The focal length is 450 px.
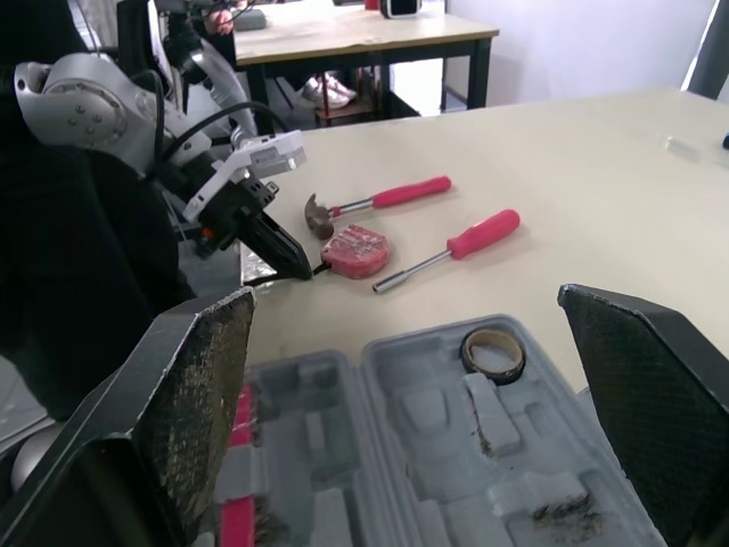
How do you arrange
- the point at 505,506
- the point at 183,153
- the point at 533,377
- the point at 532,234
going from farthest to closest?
the point at 532,234 > the point at 183,153 > the point at 533,377 > the point at 505,506

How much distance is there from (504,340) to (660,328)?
0.807 feet

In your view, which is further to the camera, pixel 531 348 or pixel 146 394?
pixel 531 348

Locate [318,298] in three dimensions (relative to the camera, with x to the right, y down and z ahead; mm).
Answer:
(-43, 20, 385)

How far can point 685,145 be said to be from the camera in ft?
1.968

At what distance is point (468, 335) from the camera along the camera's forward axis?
1.028ft

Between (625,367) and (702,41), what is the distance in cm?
104.7

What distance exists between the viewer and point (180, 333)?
69 millimetres

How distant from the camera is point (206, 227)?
0.365 m

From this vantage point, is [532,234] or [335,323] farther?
[532,234]

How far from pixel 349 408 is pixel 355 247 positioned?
0.559ft

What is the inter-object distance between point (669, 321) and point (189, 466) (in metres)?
0.079

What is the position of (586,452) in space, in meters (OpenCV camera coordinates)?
(0.118, 0.097, 0.242)

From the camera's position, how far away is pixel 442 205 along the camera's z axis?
500mm

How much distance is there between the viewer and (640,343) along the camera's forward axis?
0.242ft

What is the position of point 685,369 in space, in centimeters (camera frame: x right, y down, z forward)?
(4.5, 1.4, 6.4)

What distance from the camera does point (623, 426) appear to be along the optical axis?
79 mm

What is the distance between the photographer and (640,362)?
0.074 metres

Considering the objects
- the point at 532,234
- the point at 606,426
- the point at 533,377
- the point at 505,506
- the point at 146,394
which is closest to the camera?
the point at 146,394

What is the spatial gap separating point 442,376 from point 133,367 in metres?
0.250

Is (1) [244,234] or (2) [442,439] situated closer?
(2) [442,439]

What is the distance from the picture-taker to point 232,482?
233mm

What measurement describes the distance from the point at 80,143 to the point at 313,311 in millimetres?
221
